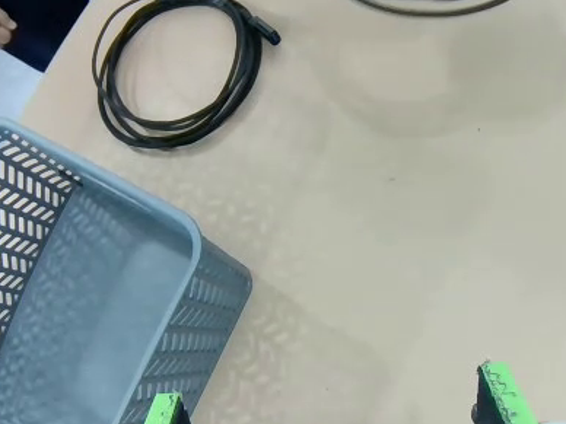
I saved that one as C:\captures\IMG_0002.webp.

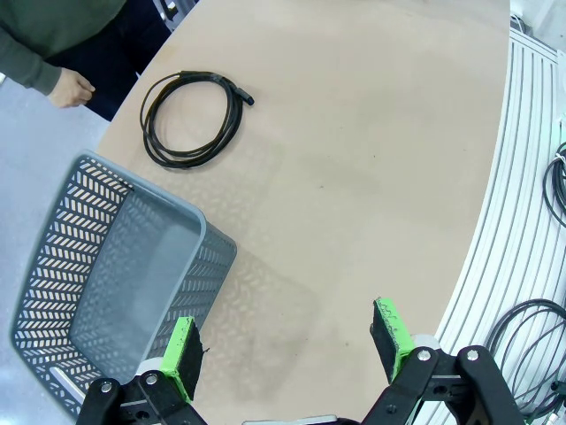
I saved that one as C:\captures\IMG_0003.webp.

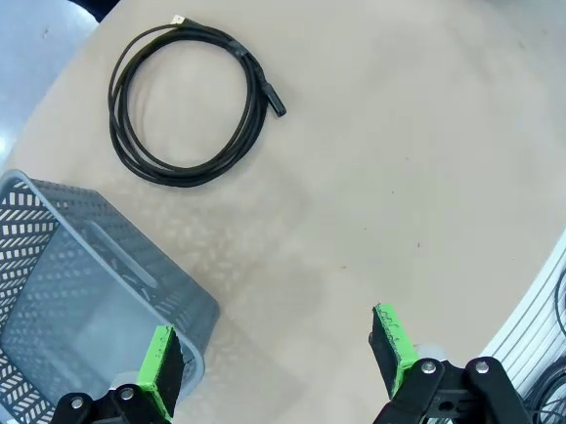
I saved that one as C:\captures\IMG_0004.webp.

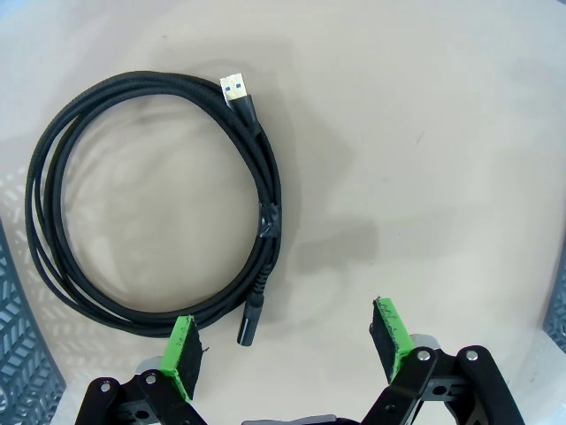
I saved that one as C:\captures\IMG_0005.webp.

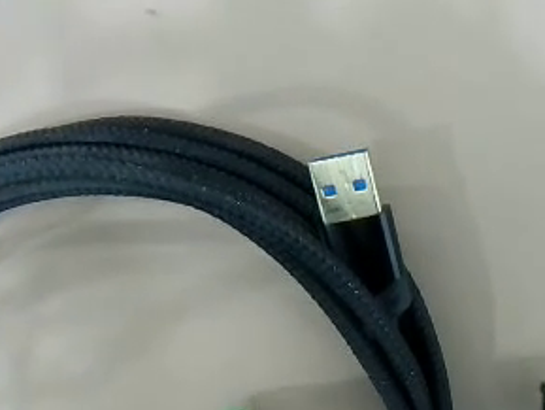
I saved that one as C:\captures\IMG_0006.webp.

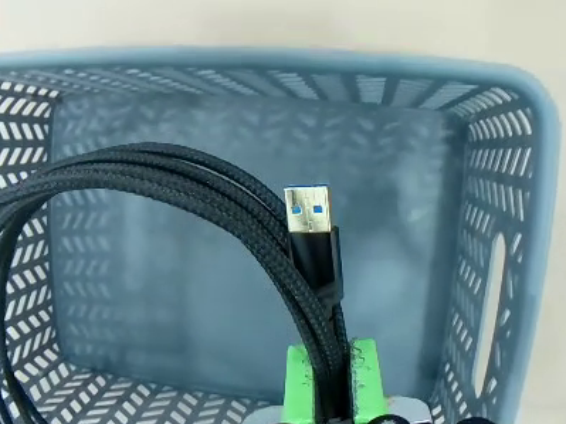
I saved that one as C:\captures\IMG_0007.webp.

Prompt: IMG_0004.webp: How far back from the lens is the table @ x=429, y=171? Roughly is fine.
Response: The camera is 36 cm from the table @ x=429, y=171.

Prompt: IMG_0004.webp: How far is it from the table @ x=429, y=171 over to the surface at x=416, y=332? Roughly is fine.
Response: Best guess: 18 cm.

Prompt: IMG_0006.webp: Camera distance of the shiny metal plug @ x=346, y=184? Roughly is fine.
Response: I'd estimate 13 cm.

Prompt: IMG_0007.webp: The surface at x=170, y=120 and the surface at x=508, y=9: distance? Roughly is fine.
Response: About 24 cm apart.

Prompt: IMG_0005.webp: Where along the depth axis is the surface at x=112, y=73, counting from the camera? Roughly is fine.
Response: Approximately 16 cm.

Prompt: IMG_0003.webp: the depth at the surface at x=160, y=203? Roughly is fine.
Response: The camera is 45 cm from the surface at x=160, y=203.

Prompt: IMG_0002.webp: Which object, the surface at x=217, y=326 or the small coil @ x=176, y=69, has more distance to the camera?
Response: It would be the small coil @ x=176, y=69.

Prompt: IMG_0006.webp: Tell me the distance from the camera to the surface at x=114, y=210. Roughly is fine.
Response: Somewhere near 15 cm.

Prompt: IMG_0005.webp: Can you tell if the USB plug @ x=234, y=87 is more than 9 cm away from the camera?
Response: Yes

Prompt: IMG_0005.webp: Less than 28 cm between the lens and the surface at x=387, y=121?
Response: Yes

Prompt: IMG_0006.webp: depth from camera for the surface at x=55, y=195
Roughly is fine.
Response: Looks like 14 cm.

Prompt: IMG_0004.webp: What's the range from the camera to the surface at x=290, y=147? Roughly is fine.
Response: I'd say 34 cm.

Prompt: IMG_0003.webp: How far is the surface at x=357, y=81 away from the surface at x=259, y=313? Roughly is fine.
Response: ~36 cm

